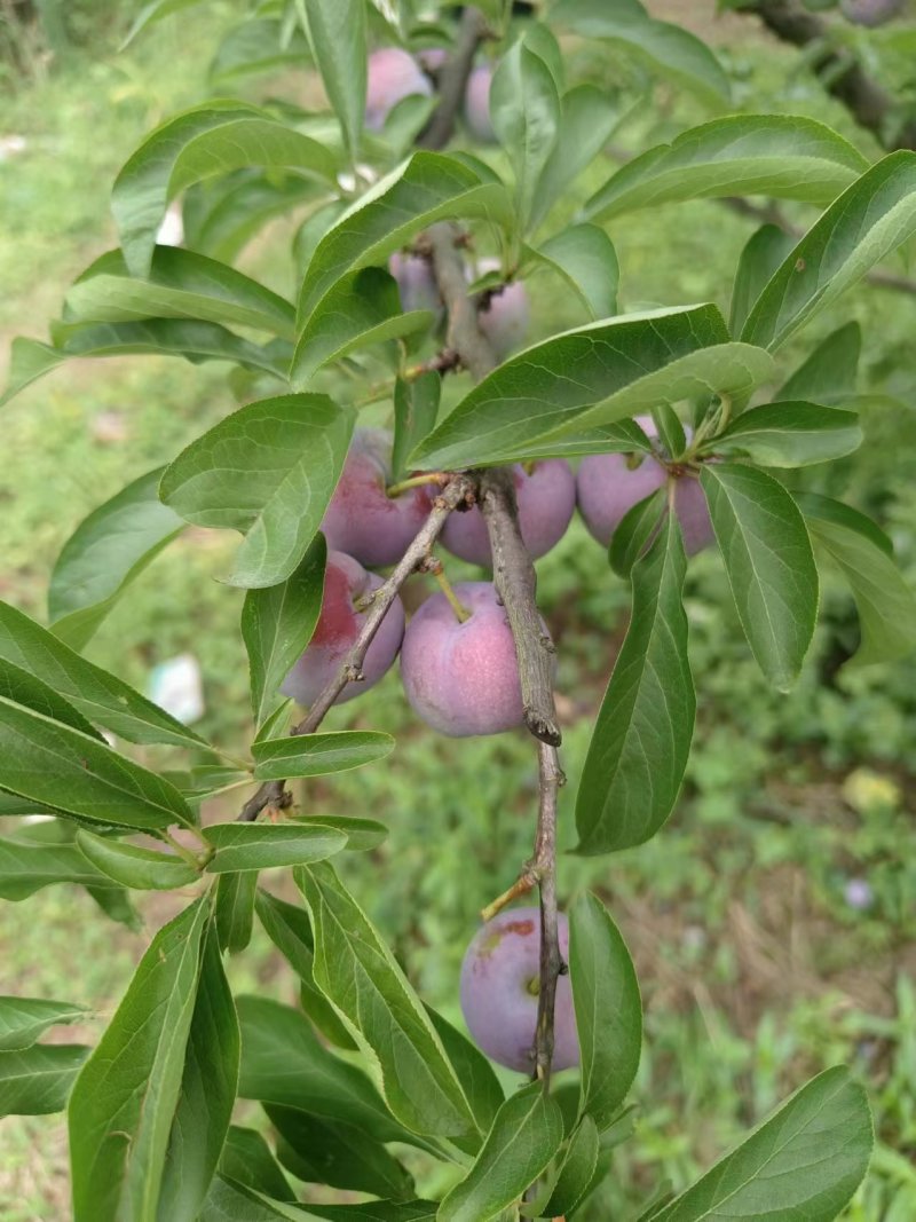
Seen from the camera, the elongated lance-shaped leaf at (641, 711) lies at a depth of 0.448 meters.
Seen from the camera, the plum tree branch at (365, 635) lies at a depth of 0.410 meters.
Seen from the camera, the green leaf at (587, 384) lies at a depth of 0.376 meters.
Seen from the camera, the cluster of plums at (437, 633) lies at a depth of 0.447 meters.
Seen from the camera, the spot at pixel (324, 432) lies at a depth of 0.424 meters.
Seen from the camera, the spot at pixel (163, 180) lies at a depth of 0.443 meters.
